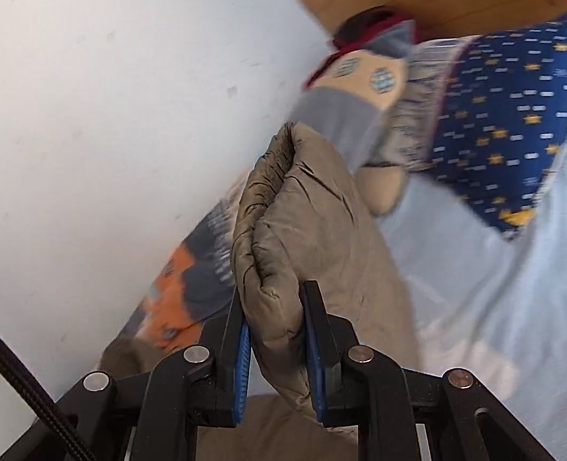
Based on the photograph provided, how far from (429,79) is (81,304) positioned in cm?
125.0

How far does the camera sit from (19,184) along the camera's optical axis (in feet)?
2.74

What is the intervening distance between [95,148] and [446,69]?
3.228 feet

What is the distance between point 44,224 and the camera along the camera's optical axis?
0.90m

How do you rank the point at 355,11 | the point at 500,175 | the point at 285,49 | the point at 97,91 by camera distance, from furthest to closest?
1. the point at 285,49
2. the point at 97,91
3. the point at 355,11
4. the point at 500,175

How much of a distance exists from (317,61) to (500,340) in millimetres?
1026

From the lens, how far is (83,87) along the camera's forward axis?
0.82m

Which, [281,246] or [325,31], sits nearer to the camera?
[281,246]

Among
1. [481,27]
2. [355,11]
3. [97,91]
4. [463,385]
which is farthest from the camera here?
[97,91]

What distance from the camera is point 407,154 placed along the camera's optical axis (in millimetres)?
570

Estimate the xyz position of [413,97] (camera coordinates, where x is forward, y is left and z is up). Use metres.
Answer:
(0.548, -0.247, 0.246)

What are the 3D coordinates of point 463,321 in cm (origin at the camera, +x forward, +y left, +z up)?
(34.4, -21.7, -11.3)

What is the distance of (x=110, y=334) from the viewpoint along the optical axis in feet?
3.51

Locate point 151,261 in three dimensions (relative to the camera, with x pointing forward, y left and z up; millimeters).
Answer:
(1047, 446, -110)

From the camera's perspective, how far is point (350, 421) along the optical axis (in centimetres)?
6.9

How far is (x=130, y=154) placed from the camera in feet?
3.07

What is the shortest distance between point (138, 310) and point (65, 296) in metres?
0.30

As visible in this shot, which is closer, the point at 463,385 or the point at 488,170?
the point at 463,385

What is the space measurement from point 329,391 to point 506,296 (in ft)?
1.15

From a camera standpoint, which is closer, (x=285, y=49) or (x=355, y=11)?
(x=355, y=11)

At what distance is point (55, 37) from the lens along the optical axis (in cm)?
73.7

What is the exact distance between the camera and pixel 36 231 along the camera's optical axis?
0.90 metres

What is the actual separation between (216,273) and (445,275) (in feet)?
1.45
